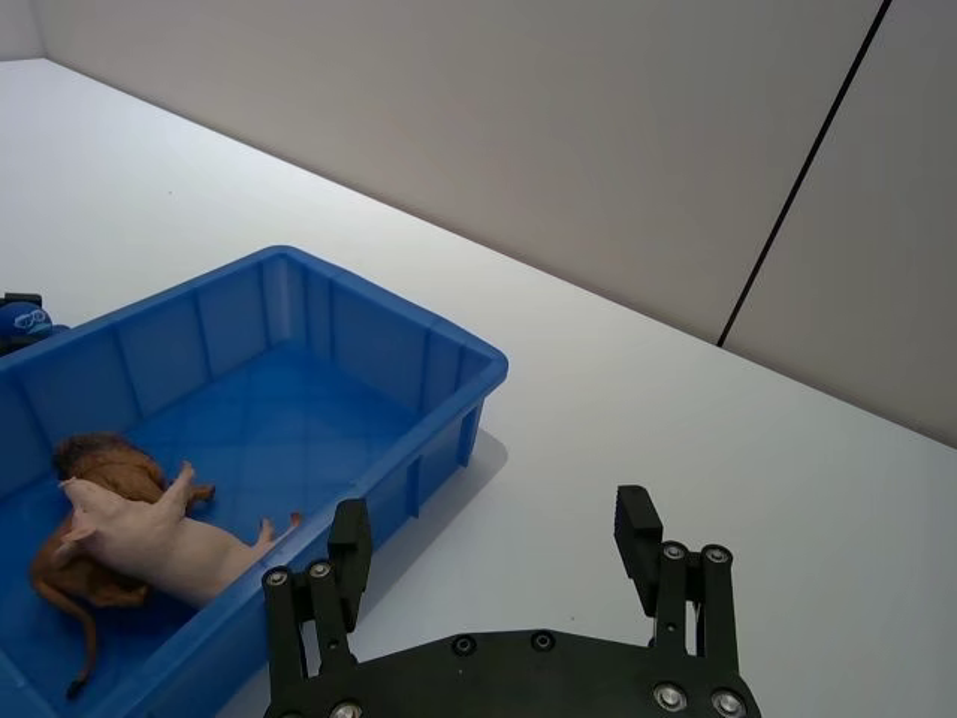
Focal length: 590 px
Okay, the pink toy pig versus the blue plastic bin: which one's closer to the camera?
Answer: The pink toy pig.
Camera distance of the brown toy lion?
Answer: 0.266 m.
